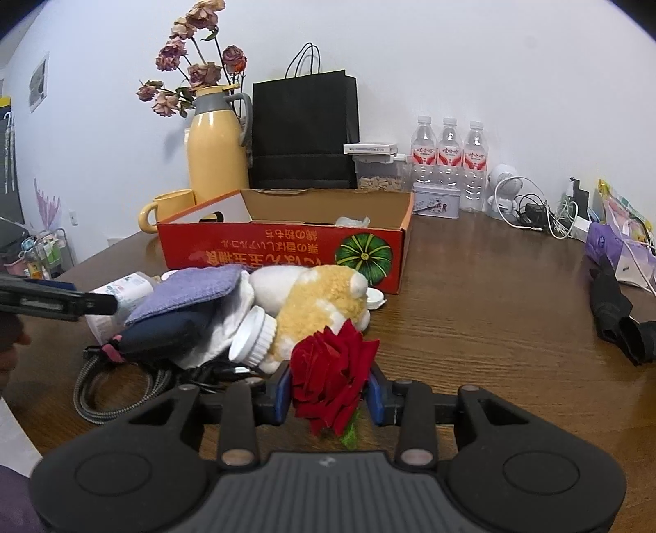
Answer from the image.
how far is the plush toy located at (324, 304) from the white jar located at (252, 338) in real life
5.3 centimetres
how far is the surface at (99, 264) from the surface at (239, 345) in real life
46.5 centimetres
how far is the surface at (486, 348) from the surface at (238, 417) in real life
22.5 centimetres
